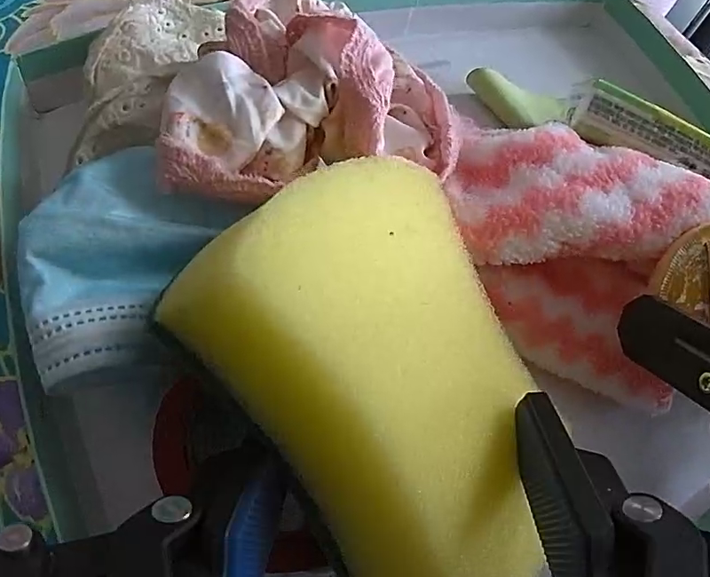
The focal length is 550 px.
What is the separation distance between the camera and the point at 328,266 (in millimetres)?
96

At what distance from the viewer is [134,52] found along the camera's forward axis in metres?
0.148

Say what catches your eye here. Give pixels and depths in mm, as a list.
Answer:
- green-rimmed white tray (635, 21): 236 mm
- blue face mask (102, 270): 110 mm
- yellow sponge (368, 403): 91 mm

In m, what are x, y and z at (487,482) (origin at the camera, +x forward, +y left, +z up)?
(0.101, -0.026, -0.039)

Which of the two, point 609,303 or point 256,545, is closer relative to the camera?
point 256,545

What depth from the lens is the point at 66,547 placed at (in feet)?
0.240

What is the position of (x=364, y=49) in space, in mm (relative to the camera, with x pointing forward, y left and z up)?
(122, -2, 57)

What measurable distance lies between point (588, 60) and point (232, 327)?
0.796ft

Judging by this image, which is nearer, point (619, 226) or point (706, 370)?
point (706, 370)

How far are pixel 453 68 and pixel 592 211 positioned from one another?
11.6 centimetres

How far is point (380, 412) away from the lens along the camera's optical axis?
0.300 ft

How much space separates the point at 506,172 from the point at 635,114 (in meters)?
0.059

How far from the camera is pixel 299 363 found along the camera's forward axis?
8.7 centimetres

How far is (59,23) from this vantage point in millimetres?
209

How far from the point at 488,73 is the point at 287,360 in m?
0.169

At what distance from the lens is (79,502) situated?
120 millimetres

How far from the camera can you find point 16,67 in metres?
0.155
